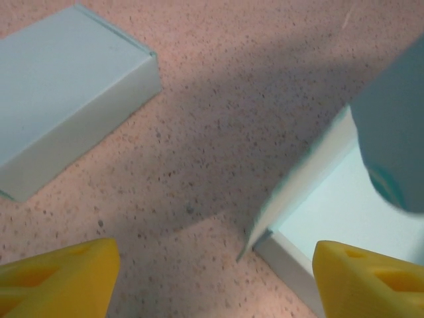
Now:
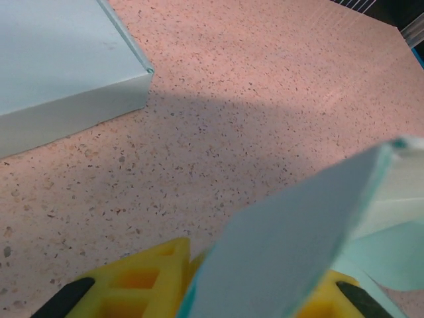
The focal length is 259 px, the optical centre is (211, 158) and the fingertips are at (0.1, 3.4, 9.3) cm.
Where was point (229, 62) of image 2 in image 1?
[221, 26]
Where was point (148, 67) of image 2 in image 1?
[150, 51]
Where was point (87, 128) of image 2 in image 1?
[124, 121]
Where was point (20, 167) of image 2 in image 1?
[87, 165]
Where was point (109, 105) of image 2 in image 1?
[132, 95]
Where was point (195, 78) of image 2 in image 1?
[195, 51]
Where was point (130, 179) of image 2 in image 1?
[170, 148]
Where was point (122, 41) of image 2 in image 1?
[122, 40]
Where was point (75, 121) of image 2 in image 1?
[112, 117]
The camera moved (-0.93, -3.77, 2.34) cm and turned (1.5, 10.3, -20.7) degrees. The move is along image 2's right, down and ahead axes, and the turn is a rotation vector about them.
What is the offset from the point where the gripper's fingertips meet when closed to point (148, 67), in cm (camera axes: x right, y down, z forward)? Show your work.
Match in image 1: (150, 51)
Lens distortion: small
With the camera's turn undone = (150, 51) rotated by (-1.5, -10.3, 20.7) degrees = (144, 30)
Shift in y = 30 - 67 = -37 px
Pixels from centre = 30 - 158 = -128 px
Depth = (focal length * move down - pixels from centre * move ahead) / shift = (259 * (-3.77) - (-128) * 2.34) / (-37) = (-976.43 - (-299.52)) / (-37) = -676.91 / (-37) = 18.3 cm
Right of the camera = (x - centre x) * depth / focal length = (148 - 211) * 18.3 / 259 = -4.5 cm
Down from the camera = (y - centre y) * depth / focal length = (67 - 158) * 18.3 / 259 = -6.4 cm
Offset = (right, down, depth) - fingertips = (-4.5, -6.4, 18.3) - (0.1, 3.4, 9.3) = (-4.6, -9.8, 9.0) cm
Between the fingers? no
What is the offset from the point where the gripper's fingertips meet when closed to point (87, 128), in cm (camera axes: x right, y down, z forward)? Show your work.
Match in image 1: (124, 121)
Lens distortion: small
With the camera's turn undone = (124, 121) rotated by (-1.5, -10.3, 20.7) degrees = (89, 86)
Shift in y = 86 - 128 = -42 px
Pixels from centre = 86 - 158 = -72 px
Depth = (focal length * move down - pixels from centre * move ahead) / shift = (259 * (-3.77) - (-72) * 2.34) / (-42) = (-976.43 - (-168.48)) / (-42) = -807.95 / (-42) = 19.2 cm
Right of the camera = (x - centre x) * depth / focal length = (87 - 211) * 19.2 / 259 = -9.2 cm
Down from the camera = (y - centre y) * depth / focal length = (128 - 158) * 19.2 / 259 = -2.2 cm
Offset = (right, down, depth) - fingertips = (-9.2, -2.2, 19.2) - (0.1, 3.4, 9.3) = (-9.3, -5.6, 9.9) cm
Between the fingers? no
